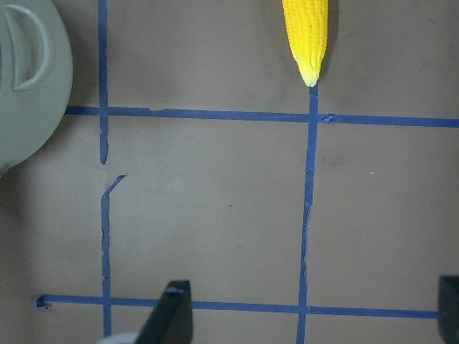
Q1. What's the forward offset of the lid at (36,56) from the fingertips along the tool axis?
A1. 21.2cm

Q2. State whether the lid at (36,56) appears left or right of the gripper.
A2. left

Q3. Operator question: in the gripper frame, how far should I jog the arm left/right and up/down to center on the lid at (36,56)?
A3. left 23.4cm, up 11.2cm

